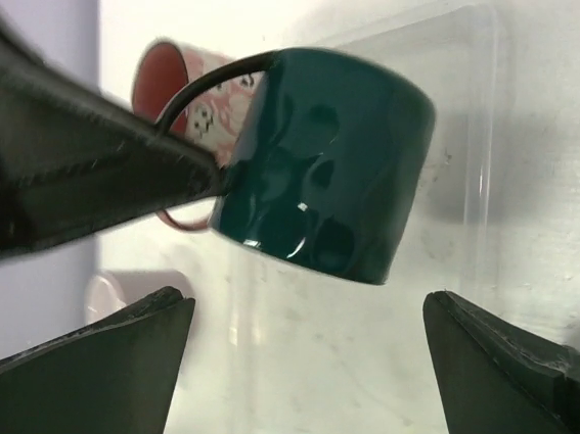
Claim one: the teal mug at (x=321, y=173) sits left of the pink ghost-patterned mug at (x=174, y=63). Claim two: the teal mug at (x=321, y=173) sits right of the pink ghost-patterned mug at (x=174, y=63). Which claim is false, the second claim or the first claim?
the first claim
Which way would a fan aimed from the teal mug at (x=321, y=173) at the pink ghost-patterned mug at (x=174, y=63) push the air, right or left as seen by the camera?
left
If a depth map placed the teal mug at (x=321, y=173) at the distance where the pink ghost-patterned mug at (x=174, y=63) really is, would the mapped distance for the teal mug at (x=321, y=173) be too low or too high?
too high
